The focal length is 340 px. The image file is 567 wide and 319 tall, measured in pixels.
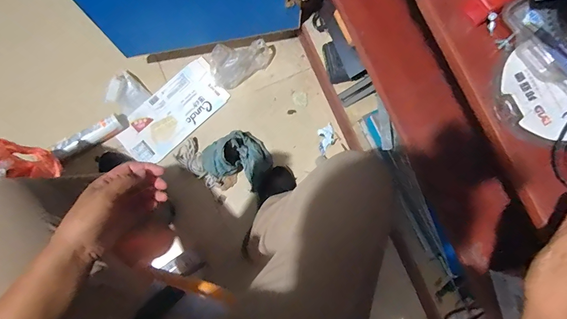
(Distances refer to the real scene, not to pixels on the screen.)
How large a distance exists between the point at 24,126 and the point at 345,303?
6.637ft

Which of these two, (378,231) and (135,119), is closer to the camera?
(378,231)

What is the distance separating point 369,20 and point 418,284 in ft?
2.069

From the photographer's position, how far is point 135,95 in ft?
3.232

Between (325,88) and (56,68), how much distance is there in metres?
1.431

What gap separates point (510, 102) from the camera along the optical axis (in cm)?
40.7

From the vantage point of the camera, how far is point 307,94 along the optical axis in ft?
3.315

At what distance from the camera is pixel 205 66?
3.278ft

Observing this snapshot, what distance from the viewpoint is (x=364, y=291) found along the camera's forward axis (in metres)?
0.475

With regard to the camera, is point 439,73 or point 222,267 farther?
point 222,267

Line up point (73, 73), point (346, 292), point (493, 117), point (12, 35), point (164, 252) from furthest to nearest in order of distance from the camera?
point (73, 73), point (12, 35), point (164, 252), point (346, 292), point (493, 117)

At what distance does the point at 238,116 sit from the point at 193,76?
0.181 meters

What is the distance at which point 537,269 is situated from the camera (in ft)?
1.126

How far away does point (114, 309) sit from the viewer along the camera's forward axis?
0.475 meters

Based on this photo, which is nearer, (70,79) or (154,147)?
(154,147)

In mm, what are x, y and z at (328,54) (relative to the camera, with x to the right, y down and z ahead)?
(119, -276, 901)

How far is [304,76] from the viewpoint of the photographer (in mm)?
1016

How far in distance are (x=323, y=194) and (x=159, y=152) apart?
61.5cm

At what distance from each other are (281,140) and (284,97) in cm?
12.9

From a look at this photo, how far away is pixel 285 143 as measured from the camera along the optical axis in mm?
985

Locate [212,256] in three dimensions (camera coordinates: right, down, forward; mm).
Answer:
(-201, 275, 956)

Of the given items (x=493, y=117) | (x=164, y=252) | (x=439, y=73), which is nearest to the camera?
(x=493, y=117)

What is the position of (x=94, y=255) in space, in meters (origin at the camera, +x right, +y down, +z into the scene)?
(-0.224, 0.113, 0.395)
